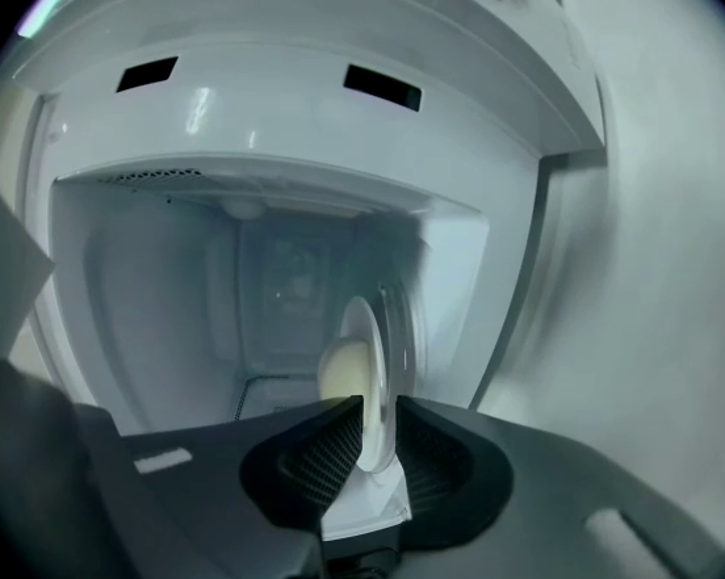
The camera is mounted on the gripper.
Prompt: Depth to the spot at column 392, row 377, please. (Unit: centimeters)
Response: 11.9 centimeters.

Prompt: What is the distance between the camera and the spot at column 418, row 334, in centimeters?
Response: 11.1 centimeters.

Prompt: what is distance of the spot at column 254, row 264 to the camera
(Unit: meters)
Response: 0.307 meters.

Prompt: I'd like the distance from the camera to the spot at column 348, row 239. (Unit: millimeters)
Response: 319 millimeters.

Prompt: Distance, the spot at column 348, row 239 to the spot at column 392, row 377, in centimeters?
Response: 24.6 centimeters.

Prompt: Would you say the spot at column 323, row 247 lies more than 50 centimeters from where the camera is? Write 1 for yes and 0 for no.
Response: 0

